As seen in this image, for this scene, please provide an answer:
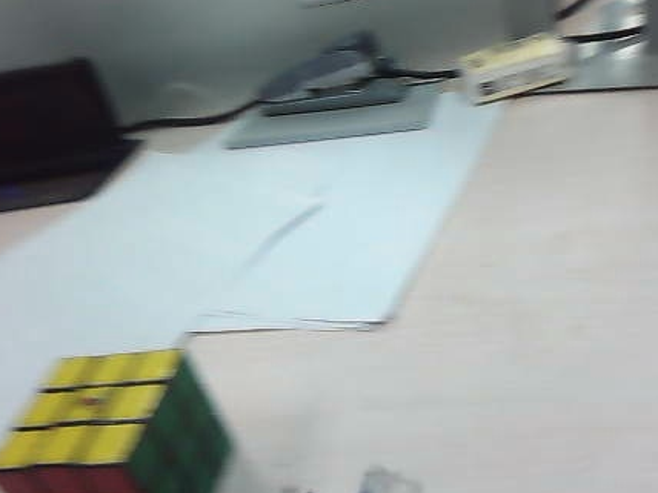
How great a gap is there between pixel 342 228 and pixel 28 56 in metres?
0.427

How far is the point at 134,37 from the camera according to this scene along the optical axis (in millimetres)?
676

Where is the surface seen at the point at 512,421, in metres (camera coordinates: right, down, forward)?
(0.074, 0.071, 0.279)

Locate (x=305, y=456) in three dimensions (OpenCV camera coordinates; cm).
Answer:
(-1.0, 8.8, 29.7)

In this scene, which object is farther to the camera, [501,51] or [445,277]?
[501,51]

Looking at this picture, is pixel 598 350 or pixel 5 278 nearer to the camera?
pixel 598 350

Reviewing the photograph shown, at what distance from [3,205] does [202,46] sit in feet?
0.729

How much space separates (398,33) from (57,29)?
32.3 cm

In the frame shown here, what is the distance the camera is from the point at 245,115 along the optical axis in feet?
2.182

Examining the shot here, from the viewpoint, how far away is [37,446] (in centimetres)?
26.4

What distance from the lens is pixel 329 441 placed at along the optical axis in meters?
0.300

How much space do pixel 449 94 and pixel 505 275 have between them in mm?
268

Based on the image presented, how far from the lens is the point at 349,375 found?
0.331 meters

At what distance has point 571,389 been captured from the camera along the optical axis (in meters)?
0.283

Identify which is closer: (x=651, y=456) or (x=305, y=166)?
(x=651, y=456)

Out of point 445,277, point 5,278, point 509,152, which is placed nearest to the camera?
point 445,277

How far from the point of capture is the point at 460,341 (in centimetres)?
32.7

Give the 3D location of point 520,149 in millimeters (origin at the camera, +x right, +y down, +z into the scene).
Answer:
(131, -66, 468)

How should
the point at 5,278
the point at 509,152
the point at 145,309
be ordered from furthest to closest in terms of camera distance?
the point at 5,278 → the point at 509,152 → the point at 145,309

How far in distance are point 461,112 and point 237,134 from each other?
20.4cm

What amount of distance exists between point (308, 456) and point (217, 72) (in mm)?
469

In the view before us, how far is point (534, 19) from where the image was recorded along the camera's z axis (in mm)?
567

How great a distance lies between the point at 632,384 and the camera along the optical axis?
0.275 metres
